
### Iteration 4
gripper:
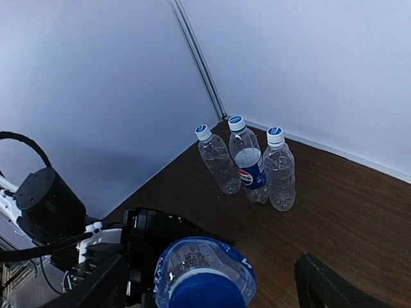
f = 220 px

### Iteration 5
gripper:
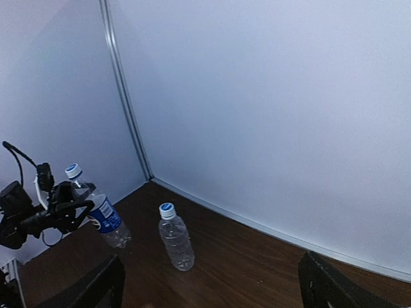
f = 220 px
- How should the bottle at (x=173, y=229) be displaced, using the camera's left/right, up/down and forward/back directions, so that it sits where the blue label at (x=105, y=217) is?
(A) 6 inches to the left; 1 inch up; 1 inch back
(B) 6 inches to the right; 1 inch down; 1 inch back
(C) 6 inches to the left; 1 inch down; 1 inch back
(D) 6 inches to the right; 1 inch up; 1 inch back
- A
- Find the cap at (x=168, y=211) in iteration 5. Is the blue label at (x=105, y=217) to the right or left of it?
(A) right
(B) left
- B
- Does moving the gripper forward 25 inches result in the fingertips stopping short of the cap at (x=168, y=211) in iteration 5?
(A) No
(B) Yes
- A
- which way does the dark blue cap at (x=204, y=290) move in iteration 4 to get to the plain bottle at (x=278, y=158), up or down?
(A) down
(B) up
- B
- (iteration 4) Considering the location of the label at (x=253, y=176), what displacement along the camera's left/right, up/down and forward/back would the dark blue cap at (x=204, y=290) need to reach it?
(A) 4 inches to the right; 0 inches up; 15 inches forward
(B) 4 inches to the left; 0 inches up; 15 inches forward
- A
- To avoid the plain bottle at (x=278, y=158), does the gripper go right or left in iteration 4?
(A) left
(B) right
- A
